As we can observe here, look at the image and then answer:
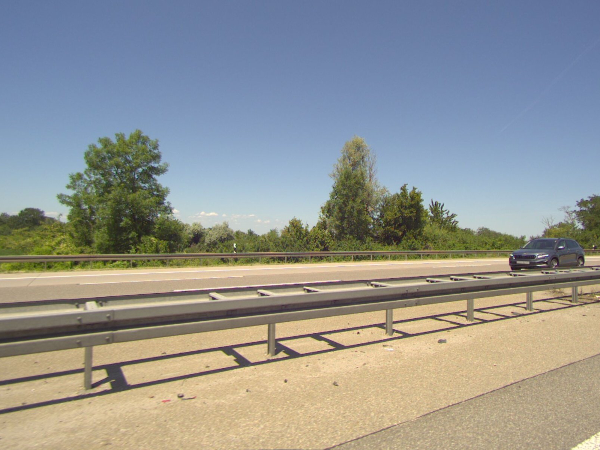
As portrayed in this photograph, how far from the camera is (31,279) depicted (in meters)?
12.8

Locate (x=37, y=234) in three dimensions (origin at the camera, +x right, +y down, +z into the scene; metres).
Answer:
(-19.39, 0.70, 26.77)

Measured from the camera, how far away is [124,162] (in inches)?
1025

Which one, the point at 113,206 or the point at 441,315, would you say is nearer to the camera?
the point at 441,315

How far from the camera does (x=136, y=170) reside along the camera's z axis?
29.5 m

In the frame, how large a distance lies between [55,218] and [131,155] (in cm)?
668

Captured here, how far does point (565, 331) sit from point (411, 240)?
30.7 m

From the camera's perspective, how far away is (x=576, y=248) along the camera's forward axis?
18.5 meters

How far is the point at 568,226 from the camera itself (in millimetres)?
61077

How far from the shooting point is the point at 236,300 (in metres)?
3.84

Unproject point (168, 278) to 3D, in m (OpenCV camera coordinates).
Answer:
(-4.74, 1.86, 13.15)

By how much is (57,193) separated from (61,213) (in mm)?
2488

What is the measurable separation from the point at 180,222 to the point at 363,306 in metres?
25.1

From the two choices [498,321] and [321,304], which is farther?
[498,321]

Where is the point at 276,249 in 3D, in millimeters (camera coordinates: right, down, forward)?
(-1587, 1634, 24892)

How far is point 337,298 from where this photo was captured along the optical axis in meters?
4.65

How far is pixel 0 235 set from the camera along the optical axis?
23972mm

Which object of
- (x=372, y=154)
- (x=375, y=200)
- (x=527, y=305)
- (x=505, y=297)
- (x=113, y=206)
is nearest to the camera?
(x=527, y=305)

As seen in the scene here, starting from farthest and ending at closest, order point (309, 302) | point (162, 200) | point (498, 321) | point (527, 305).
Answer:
point (162, 200) > point (527, 305) > point (498, 321) > point (309, 302)

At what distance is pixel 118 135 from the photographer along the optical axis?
27.0m

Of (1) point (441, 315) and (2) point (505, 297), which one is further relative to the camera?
(2) point (505, 297)

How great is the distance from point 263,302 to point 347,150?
35.6 metres

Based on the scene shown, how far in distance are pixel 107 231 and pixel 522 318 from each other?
82.6 ft
